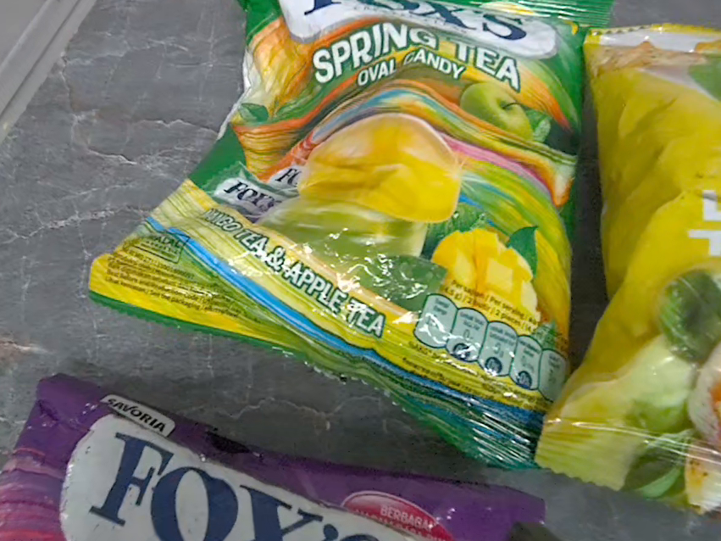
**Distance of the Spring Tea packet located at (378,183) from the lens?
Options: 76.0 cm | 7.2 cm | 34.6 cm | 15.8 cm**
15.8 cm

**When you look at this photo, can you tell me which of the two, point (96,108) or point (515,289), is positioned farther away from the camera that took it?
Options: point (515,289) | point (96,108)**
point (96,108)

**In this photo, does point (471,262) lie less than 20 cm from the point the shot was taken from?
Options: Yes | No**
Yes

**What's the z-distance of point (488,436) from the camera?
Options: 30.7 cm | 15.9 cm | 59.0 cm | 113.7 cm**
15.9 cm

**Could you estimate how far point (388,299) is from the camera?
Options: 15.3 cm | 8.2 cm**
15.3 cm

